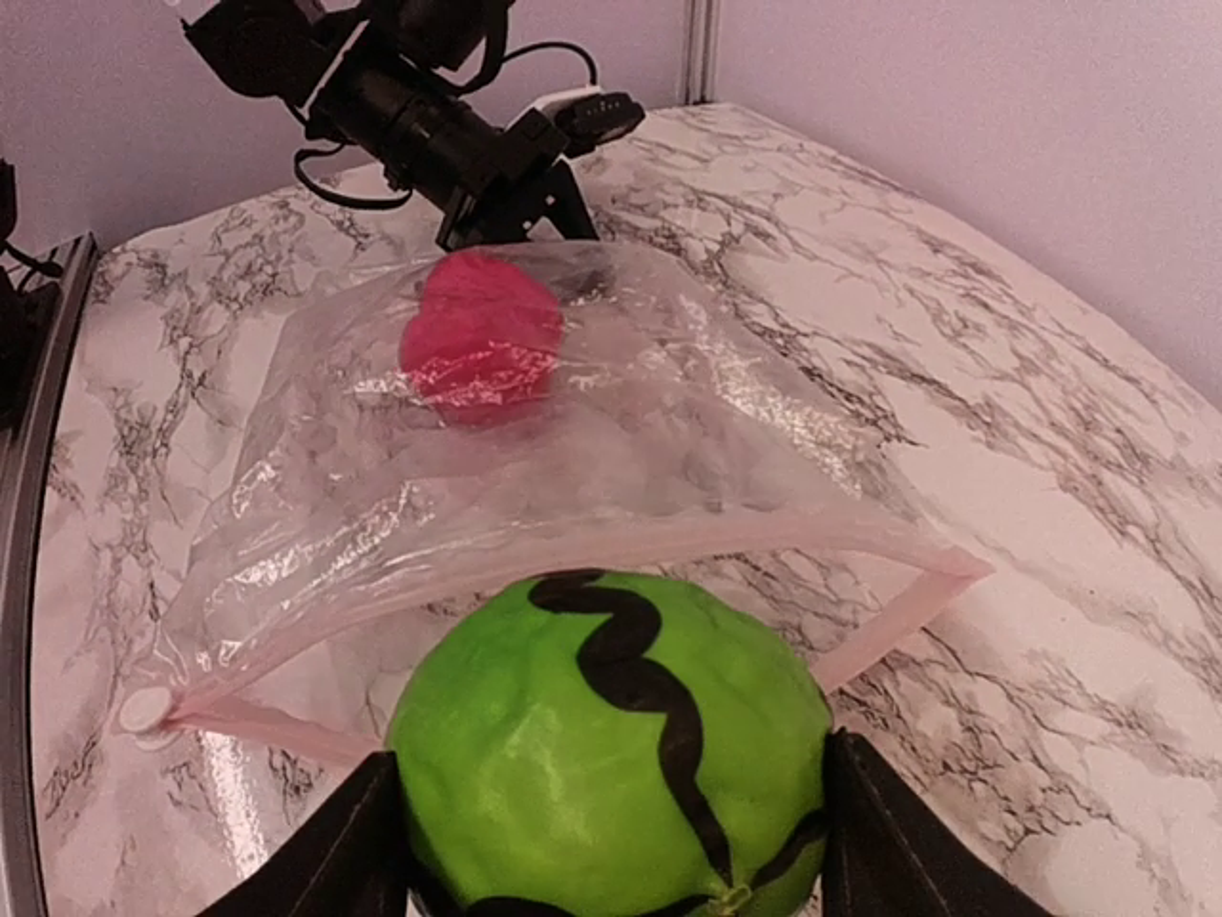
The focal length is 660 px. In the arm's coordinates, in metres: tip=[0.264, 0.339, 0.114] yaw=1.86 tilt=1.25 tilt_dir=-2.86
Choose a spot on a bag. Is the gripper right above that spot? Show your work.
Bag: pixel (478, 421)
Spot straight below the gripper: (602, 787)
Error right in the image: about -0.048 m
Error up in the image: about 0.173 m
Image right, in the arm's axes = (cos(yaw), sin(yaw)) = (cos(1.86), sin(1.86)) = (-0.285, 0.958)
Image up, in the arm's axes = (-sin(yaw), cos(yaw)) = (-0.958, -0.285)
Move = error right * image right + error up * image up = -0.048 * (-0.285, 0.958) + 0.173 * (-0.958, -0.285) = (-0.152, -0.095) m
Goal = tip + move = (0.264, 0.339) + (-0.152, -0.095) = (0.112, 0.244) m
Distance to move = sqrt((-0.152)^2 + (-0.095)^2) = 0.179 m
Lined up (within 0.02 m)? 0.179 >= 0.02, so no
